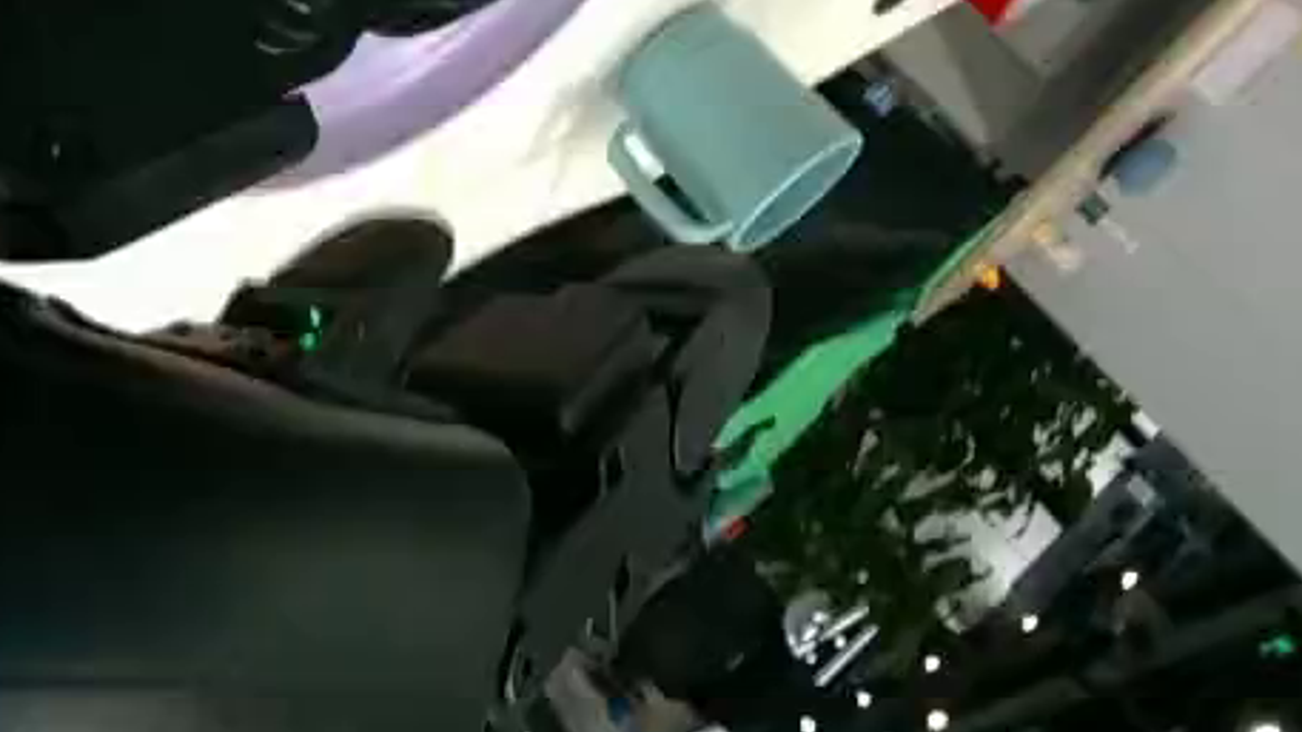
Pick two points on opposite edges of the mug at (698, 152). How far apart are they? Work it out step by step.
Real size ≈ 9.1 cm
Opposite edges: (642, 209), (785, 66)
Size in pixels = √((785 - 642)² + (209 - 66)²) = 202 px
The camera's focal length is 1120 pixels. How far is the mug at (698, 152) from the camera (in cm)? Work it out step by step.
Depth = focal length · real size / size in pixels = 1120 · 9.1 / 202 = 50.5 cm
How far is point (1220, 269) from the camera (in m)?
2.28
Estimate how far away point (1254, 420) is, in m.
2.40
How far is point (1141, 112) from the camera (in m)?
1.98
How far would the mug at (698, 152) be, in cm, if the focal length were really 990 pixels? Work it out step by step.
Depth = focal length · real size / size in pixels = 990 · 9.1 / 202 = 44.6 cm
